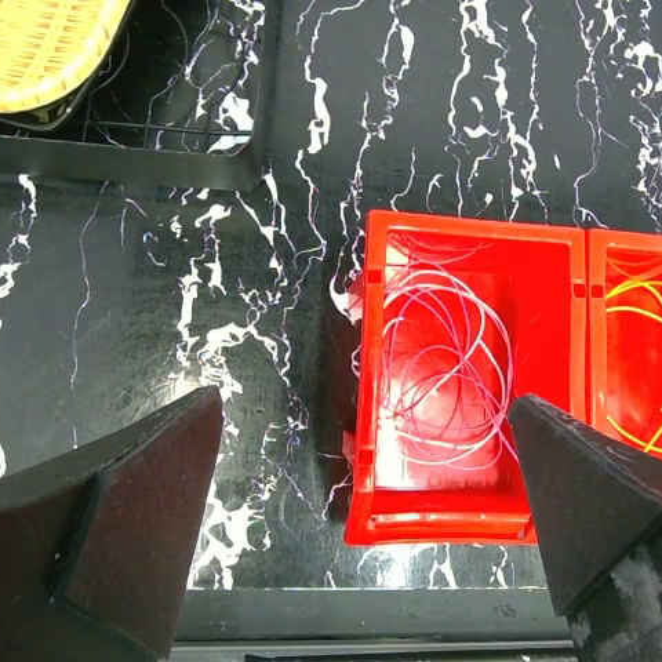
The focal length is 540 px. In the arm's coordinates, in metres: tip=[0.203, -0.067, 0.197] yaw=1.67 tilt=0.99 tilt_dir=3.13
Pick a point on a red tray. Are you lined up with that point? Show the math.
Red tray: pixel (527, 269)
Going straight down, the gripper lands at: (324, 400)
Offset right in the image ≈ 0.121 m
Offset up in the image ≈ 0.081 m
Image right, in the arm's axes = (cos(yaw), sin(yaw)) = (cos(1.67), sin(1.67)) = (-0.099, 0.995)
Image up, in the arm's axes = (-sin(yaw), cos(yaw)) = (-0.995, -0.099)
Move = offset right * image right + offset up * image up = 0.121 * (-0.099, 0.995) + 0.081 * (-0.995, -0.099) = (-0.093, 0.112) m
Goal = tip + move = (0.203, -0.067) + (-0.093, 0.112) = (0.110, 0.045) m
Length of the move = sqrt((-0.093)^2 + 0.112^2) = 0.146 m
Lined up (within 0.02 m)? 0.146 >= 0.02, so no
